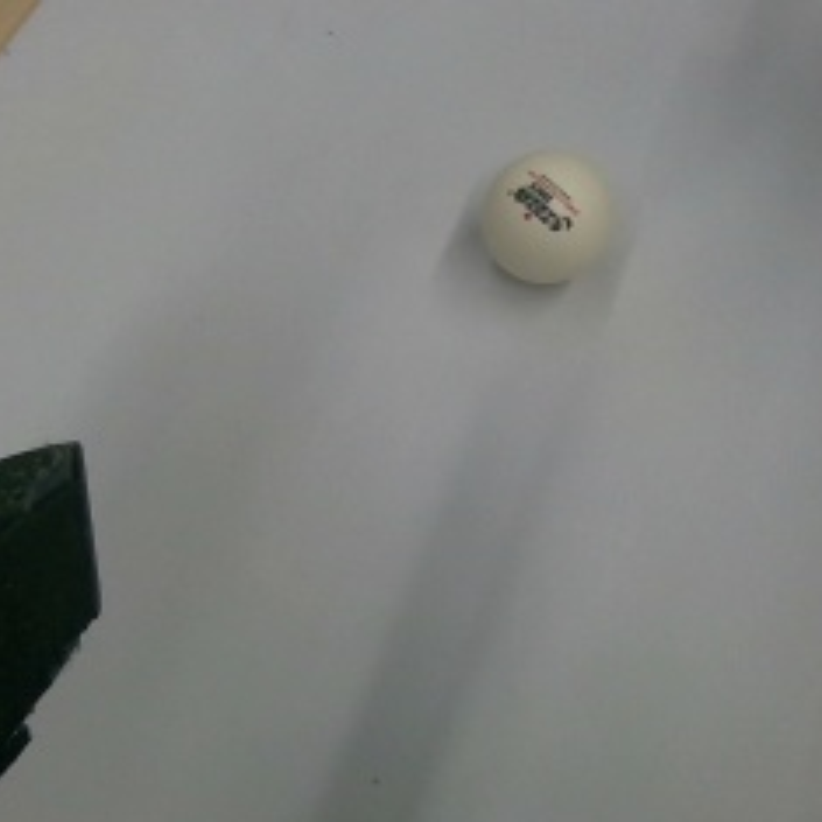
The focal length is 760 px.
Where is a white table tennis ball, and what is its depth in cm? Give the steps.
Location: (543, 215)
Edges: (549, 152), (549, 281)
Size in pixels = 281 - 152 = 129 px
Real size ≈ 3.8 cm
Depth = focal length * real size / size in pixels = 760 * 3.8 / 129 = 22.4 cm
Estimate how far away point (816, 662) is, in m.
0.20
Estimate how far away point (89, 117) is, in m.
0.30
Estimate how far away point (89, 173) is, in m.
0.29
